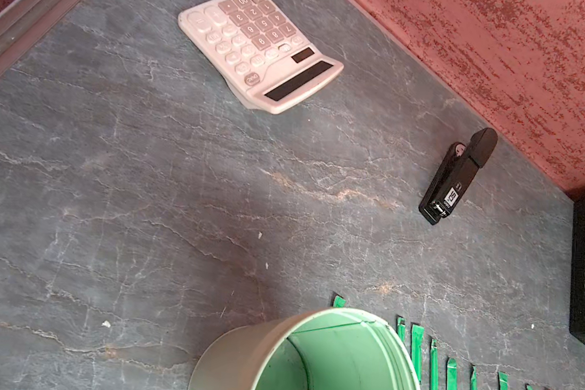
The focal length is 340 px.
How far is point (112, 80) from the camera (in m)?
0.305
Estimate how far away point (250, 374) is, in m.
0.157
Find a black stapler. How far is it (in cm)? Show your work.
Location: (465, 158)
Opposite edges: (425, 217), (485, 128)
Apparent size = √((485 − 425)² + (217 − 128)²) = 107 px
Actual size ≈ 14.8 cm
Distance from the camera = focal length × actual size ÷ apparent size = 340 × 14.8 ÷ 107 = 47.0 cm
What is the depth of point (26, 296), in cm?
24.0
